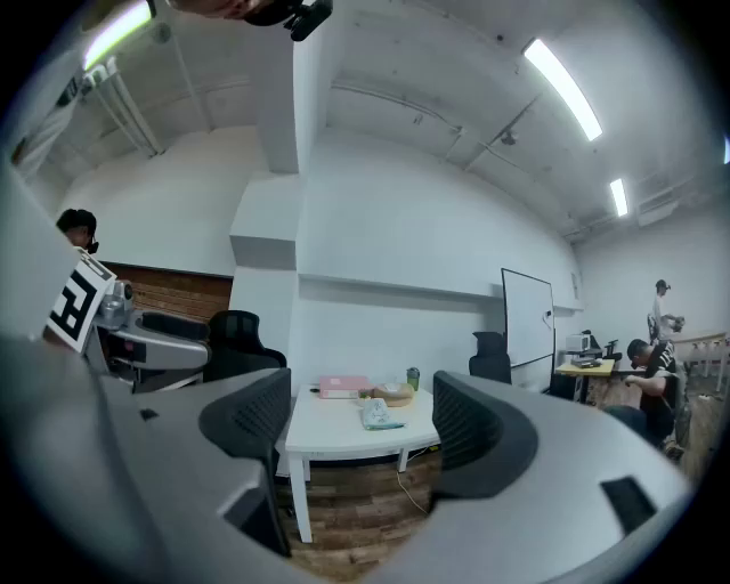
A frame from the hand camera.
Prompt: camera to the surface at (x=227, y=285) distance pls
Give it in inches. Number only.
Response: 39.3

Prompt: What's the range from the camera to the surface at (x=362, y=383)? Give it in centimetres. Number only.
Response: 96.5

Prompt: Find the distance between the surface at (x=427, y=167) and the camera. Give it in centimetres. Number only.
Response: 150.1

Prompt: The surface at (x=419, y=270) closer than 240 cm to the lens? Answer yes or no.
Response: yes

